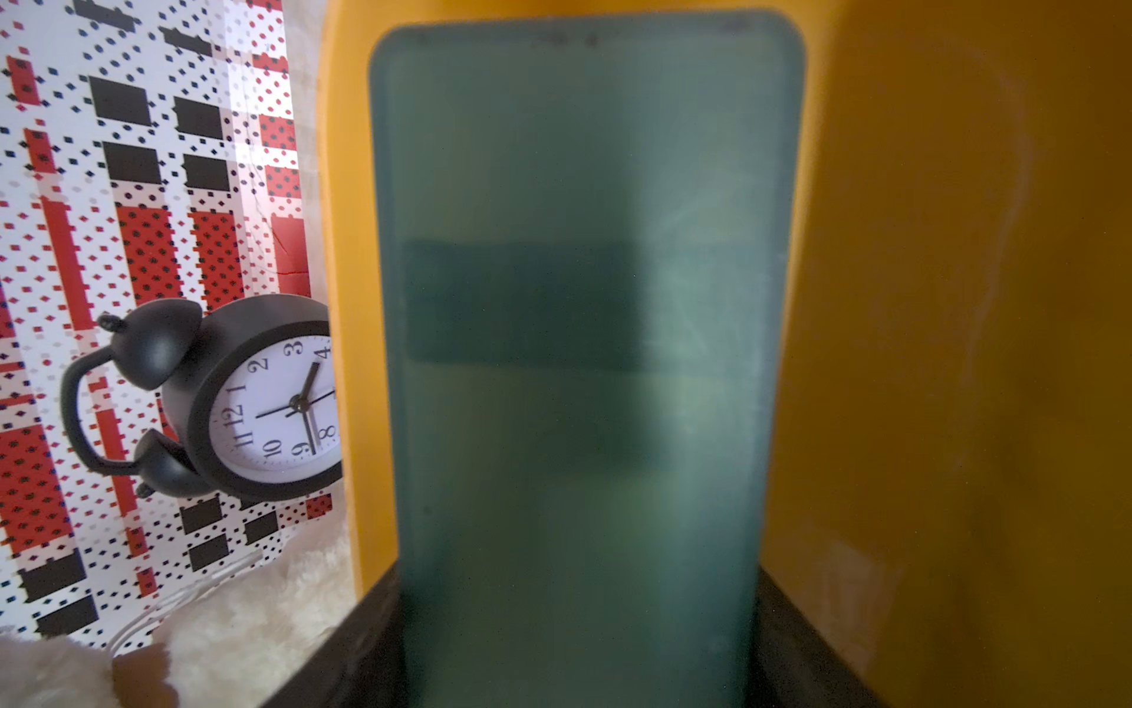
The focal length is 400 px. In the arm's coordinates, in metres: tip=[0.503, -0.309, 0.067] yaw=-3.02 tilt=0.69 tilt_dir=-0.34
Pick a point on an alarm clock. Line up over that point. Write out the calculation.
Alarm clock: at (263, 397)
Going straight down, the gripper lands at: (655, 489)
Gap right in the picture ~ -0.163 m
Gap up in the picture ~ 0.015 m
Picture right, in the arm's axes = (cos(yaw), sin(yaw)) = (cos(-3.02), sin(-3.02)) = (-0.993, -0.121)
Picture up, in the arm's axes = (-sin(yaw), cos(yaw)) = (0.121, -0.993)
Move = gap right * picture right + gap up * picture up = -0.163 * (-0.993, -0.121) + 0.015 * (0.121, -0.993) = (0.164, 0.005) m
Target = tip + move = (0.503, -0.309) + (0.164, 0.005) = (0.667, -0.304) m
Distance to move = sqrt(0.164**2 + 0.005**2) = 0.164 m
Already lined up (within 0.02 m)? 0.164 >= 0.02, so no
